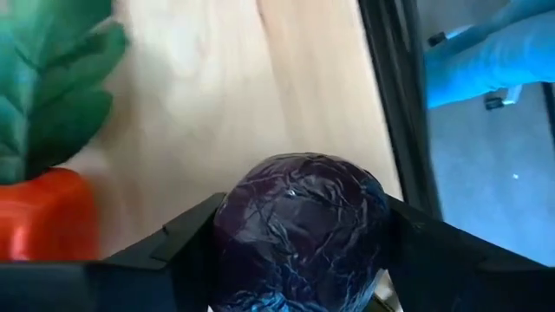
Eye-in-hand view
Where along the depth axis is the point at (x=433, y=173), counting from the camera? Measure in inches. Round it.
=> 6 inches from the camera.
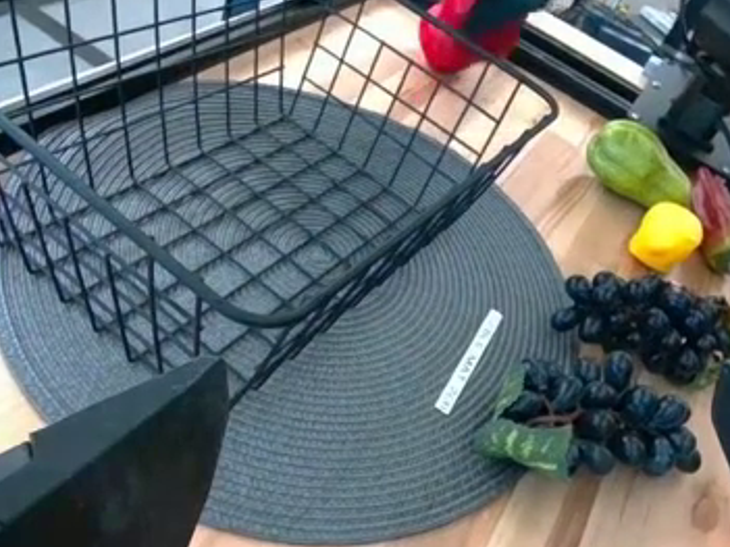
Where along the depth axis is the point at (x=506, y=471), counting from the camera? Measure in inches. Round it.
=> 14 inches from the camera.
